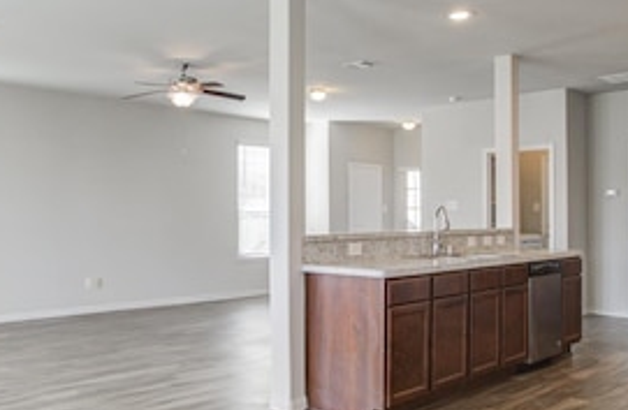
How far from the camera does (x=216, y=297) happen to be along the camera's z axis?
9757 millimetres

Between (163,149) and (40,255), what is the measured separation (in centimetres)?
219

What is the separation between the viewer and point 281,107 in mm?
4333

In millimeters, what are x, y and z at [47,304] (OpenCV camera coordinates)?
(-3151, 1168, 7981)

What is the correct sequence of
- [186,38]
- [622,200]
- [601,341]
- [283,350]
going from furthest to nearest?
[622,200] → [601,341] → [186,38] → [283,350]

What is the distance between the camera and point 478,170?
29.9 feet

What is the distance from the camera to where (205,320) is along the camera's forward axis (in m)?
7.89

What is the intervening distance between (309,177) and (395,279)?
7.06m

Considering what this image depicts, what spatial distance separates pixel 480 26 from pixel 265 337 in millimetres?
3506

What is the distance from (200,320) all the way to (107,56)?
316 cm

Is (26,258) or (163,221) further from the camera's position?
(163,221)

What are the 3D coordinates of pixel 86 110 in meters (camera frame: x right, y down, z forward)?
(-2.81, -1.17, 8.37)

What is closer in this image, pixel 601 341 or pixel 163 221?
pixel 601 341

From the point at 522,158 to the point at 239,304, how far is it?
469cm

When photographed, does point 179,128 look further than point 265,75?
Yes

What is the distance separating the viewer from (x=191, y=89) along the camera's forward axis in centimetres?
643

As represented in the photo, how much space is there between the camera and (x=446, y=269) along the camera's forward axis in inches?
181

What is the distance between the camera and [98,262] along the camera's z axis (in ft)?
27.8

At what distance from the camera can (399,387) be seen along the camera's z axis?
4164 millimetres

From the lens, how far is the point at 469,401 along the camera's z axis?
4680mm

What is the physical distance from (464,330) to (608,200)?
14.9 ft

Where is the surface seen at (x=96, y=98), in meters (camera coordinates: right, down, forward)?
(-2.71, -1.32, 8.44)

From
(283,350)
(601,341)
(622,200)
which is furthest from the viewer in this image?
(622,200)
